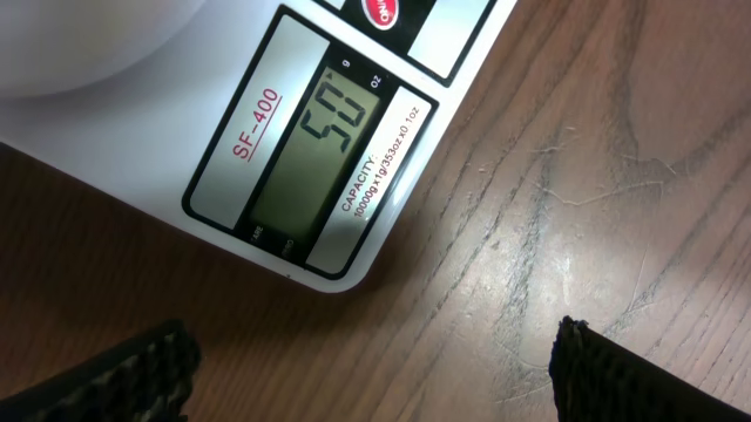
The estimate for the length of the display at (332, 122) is 53mm.
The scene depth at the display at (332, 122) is 121mm.
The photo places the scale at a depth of 118mm.
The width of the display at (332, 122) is 19mm.
